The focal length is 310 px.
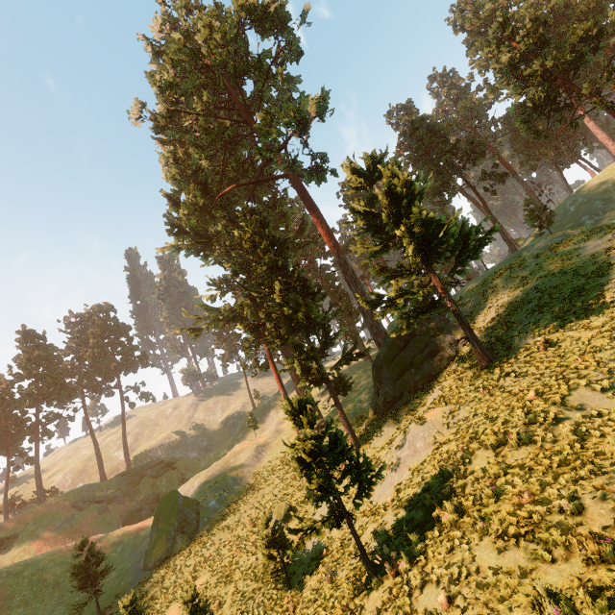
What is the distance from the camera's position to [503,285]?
1083 inches

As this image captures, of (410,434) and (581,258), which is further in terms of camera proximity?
(581,258)

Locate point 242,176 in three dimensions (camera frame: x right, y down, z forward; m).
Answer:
(-8.80, -17.80, 41.72)

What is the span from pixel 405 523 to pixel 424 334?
17418 mm

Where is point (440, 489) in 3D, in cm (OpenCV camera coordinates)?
(468, 640, 1080)

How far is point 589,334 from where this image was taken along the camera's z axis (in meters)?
14.5

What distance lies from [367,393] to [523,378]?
24.3 meters

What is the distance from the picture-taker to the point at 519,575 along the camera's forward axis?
626cm

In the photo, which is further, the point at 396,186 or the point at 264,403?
the point at 264,403

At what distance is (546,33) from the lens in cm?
5103

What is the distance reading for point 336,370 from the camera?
2703 cm

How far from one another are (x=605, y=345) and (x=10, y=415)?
76.8 m

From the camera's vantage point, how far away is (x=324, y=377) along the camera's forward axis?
25.3 meters

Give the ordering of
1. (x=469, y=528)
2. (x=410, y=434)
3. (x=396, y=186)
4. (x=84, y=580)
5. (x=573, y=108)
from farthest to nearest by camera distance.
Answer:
(x=573, y=108) > (x=84, y=580) > (x=396, y=186) > (x=410, y=434) > (x=469, y=528)

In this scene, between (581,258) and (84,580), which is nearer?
(581,258)

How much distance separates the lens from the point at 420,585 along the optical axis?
25.6 feet

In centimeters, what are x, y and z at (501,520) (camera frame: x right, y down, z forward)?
(471, 517, 747)

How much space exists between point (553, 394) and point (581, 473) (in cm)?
503

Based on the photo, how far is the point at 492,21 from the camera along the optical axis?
5488cm

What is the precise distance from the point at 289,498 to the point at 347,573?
13901mm

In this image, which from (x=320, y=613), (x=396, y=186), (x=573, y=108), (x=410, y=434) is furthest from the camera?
(x=573, y=108)

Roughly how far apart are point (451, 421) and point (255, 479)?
24.6 metres

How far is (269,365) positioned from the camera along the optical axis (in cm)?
3578
